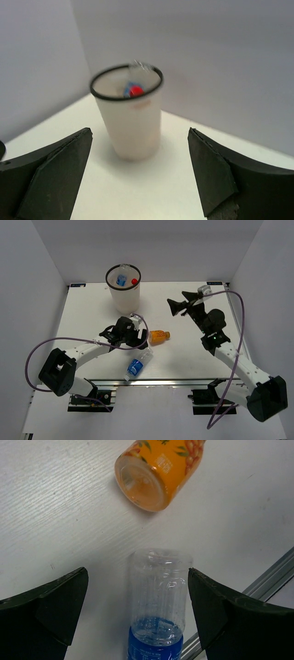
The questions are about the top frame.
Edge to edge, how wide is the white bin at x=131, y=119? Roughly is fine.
16 cm

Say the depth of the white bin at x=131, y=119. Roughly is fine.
45 cm

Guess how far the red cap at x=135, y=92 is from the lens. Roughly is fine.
42 cm

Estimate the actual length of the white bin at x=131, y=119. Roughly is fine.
29 cm

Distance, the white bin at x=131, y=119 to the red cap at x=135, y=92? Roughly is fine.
7 cm

